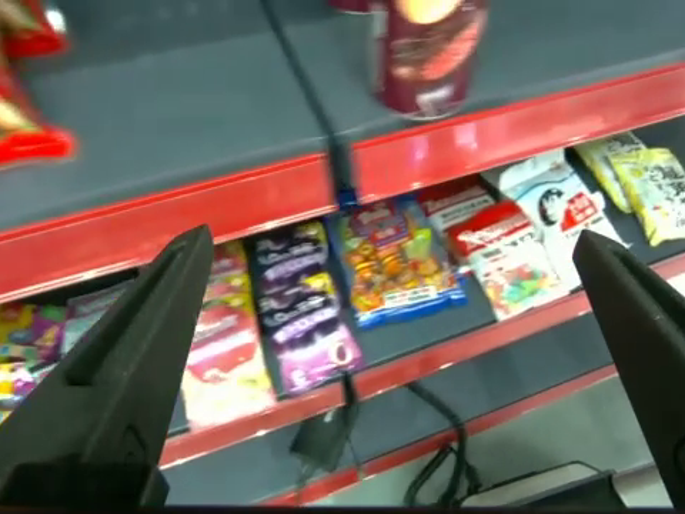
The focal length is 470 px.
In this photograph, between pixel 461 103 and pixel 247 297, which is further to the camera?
pixel 247 297

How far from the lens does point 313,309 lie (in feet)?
2.19

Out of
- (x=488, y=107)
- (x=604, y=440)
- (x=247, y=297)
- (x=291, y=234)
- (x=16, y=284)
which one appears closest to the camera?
(x=16, y=284)

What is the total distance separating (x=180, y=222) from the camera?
11.24 inches

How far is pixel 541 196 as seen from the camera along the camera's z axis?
73.1 centimetres

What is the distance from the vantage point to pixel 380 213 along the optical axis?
734mm

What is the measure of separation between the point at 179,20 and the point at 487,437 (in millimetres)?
1002

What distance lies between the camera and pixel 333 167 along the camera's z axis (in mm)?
300

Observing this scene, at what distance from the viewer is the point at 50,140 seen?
294 mm

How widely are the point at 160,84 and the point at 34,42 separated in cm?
11.2

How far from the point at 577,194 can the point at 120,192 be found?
2.257 ft

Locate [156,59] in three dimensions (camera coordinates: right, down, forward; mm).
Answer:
(-138, -147, 355)

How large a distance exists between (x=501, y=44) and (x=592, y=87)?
0.243ft

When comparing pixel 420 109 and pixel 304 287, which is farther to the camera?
pixel 304 287

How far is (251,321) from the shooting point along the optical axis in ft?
2.10

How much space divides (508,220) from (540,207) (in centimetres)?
6.0

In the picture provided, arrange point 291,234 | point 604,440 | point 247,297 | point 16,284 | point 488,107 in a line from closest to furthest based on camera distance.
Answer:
point 16,284
point 488,107
point 247,297
point 291,234
point 604,440

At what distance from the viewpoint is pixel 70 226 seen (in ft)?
0.89

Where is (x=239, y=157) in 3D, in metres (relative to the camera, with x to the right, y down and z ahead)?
(-0.062, -0.060, 0.286)

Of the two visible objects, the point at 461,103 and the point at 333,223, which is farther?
the point at 333,223

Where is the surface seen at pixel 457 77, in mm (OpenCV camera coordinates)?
(70, -109, 283)

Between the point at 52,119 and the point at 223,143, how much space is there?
4.78 inches

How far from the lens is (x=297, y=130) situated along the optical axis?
11.79 inches
